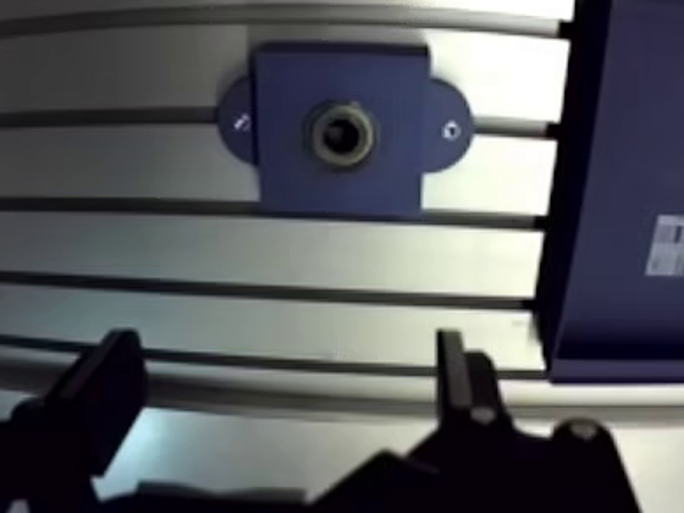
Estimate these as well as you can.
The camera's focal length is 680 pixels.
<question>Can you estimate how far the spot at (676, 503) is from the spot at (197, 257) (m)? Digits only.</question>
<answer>0.37</answer>
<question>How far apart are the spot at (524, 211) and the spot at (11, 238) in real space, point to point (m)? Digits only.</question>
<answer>0.29</answer>
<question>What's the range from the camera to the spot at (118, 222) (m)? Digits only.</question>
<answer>0.35</answer>
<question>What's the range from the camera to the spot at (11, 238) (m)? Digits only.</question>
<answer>0.36</answer>
